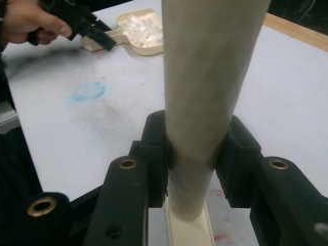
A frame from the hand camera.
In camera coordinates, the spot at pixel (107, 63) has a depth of 16 in.
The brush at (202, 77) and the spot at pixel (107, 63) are 15 in apart.
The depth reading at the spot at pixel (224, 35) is 2 in.
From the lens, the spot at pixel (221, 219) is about 8 in away.
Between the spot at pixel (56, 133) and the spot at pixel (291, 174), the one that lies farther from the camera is the spot at pixel (56, 133).
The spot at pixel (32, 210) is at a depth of 2 in.
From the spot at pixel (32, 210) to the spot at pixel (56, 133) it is 11 in.
